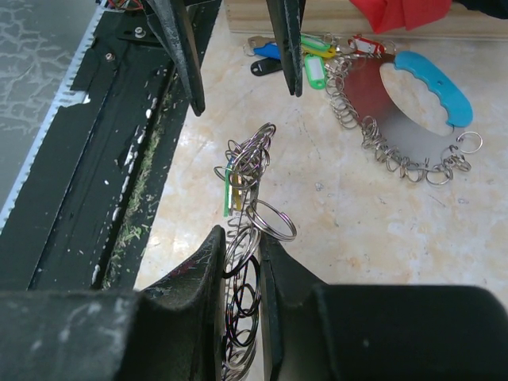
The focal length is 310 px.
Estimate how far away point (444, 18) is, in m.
0.353
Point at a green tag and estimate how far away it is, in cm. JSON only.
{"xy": [314, 65], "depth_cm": 37.2}
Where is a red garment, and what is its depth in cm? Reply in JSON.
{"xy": [386, 15], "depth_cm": 32.9}
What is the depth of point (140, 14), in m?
0.411
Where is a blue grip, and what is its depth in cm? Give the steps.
Position in the image: (454, 101)
Opposite edges: (402, 52), (469, 123)
Size in the image = sqrt((469 - 402)**2 + (123 - 52)**2) = 98 px
Real size ~ 11.4 cm
Distance = focal length * real size / size in the image = 310 * 11.4 / 98 = 36.1 cm
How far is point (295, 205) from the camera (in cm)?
32.3
